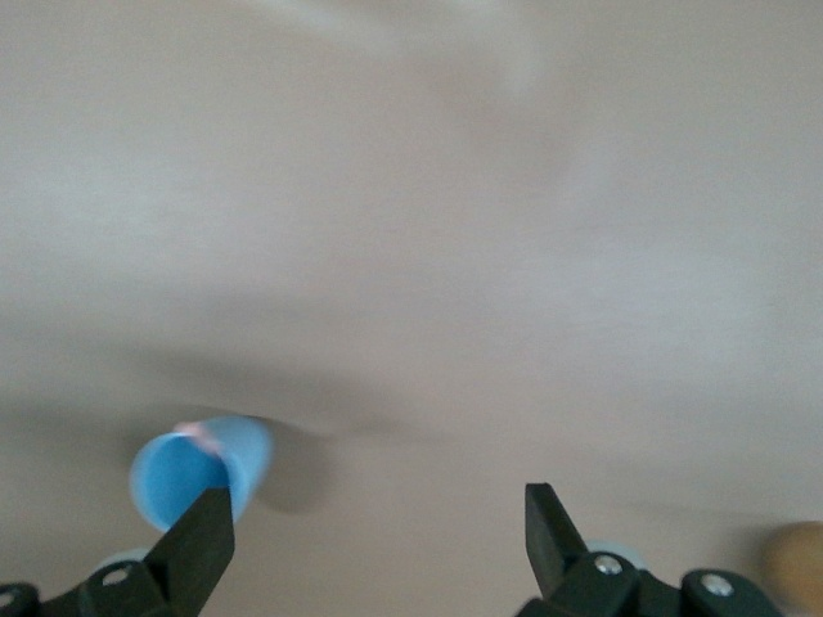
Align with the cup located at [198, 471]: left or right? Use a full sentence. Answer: Horizontally, the cup located at [198, 471] is offset from the gripper to the left.
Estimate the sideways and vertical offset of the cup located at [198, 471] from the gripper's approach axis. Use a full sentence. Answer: The alignment correction needed for the cup located at [198, 471] in the gripper frame is 0.174m to the left and 0.110m down.
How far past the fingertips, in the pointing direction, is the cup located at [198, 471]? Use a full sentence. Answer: The along-axis distance from the fingertips to the cup located at [198, 471] works out to 0.256m.
